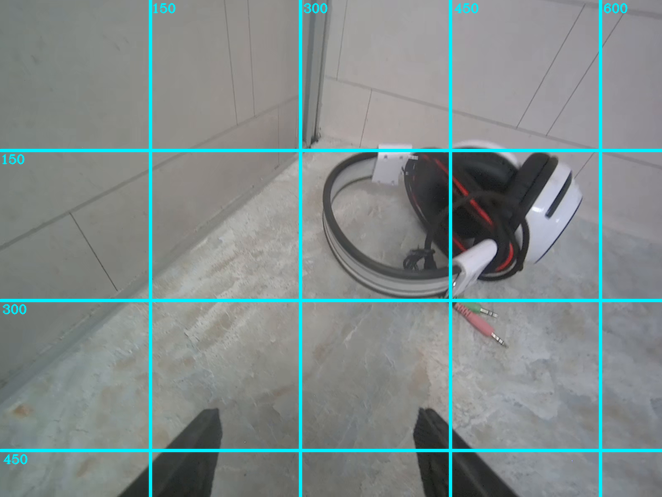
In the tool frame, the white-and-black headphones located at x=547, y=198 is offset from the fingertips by 7.4 inches right, 1.1 inches up and 6.2 inches forward.
